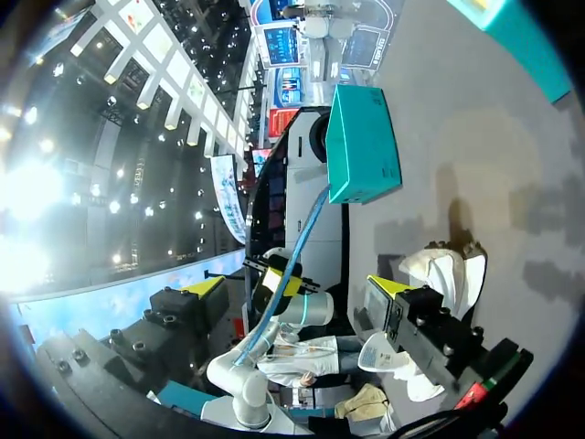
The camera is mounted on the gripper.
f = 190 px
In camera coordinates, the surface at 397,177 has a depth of 0.43 m.
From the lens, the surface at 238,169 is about 7.12 m away.
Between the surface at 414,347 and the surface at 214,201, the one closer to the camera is the surface at 414,347.
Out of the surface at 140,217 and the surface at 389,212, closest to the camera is the surface at 389,212.
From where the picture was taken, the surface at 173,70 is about 3.90 m away.
